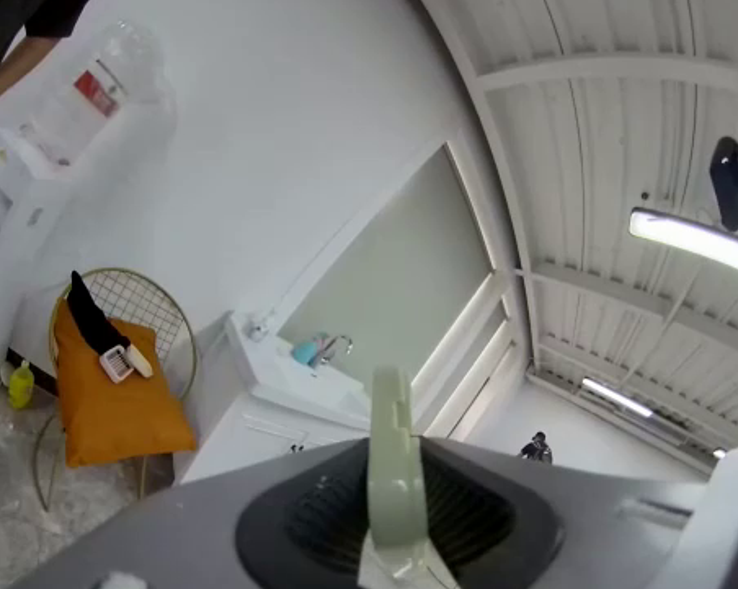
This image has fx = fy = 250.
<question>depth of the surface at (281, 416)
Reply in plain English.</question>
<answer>Depth: 703 millimeters.</answer>
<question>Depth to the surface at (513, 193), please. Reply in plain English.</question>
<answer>1503 millimeters.</answer>
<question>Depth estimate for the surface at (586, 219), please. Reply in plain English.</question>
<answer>1343 millimeters, roughly.</answer>
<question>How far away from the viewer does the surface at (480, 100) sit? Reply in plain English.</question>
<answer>It's 1125 millimeters away.</answer>
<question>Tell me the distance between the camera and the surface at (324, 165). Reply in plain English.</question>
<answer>I'd say 709 millimeters.</answer>
